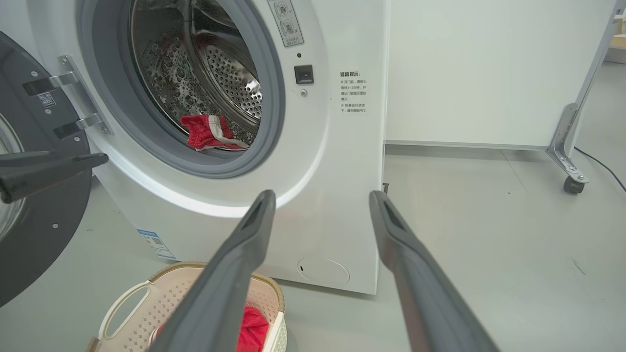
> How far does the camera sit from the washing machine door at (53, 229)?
0.346 m from the camera.
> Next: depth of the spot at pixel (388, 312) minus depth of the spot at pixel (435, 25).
That's about -0.192 m.
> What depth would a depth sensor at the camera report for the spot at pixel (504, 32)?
About 0.628 m.
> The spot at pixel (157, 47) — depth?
The spot at pixel (157, 47) sits about 0.524 m away.
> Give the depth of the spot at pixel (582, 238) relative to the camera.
The camera is 0.558 m from the spot at pixel (582, 238).
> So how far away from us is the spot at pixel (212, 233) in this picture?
The spot at pixel (212, 233) sits about 0.481 m away.
